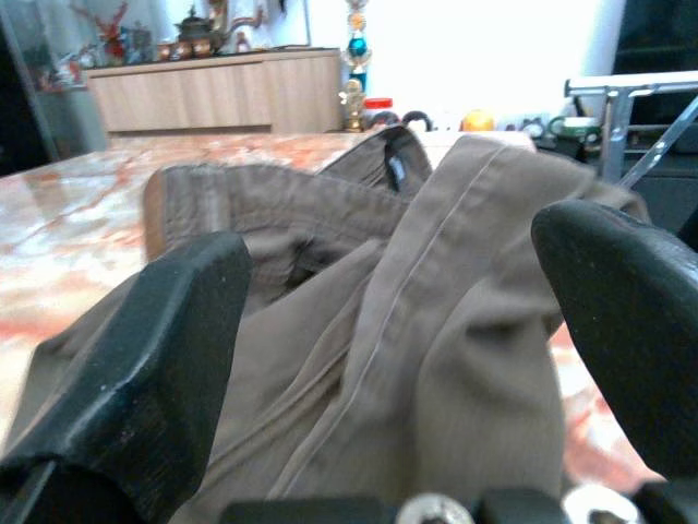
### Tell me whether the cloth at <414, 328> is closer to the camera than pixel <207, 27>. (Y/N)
Y

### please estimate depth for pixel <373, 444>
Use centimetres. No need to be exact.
12 cm

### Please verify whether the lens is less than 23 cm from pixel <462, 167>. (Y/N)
Y

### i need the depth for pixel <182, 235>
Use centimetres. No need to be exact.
18 cm

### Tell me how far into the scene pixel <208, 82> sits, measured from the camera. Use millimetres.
1162 mm

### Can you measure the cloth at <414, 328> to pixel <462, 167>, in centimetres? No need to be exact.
7 cm

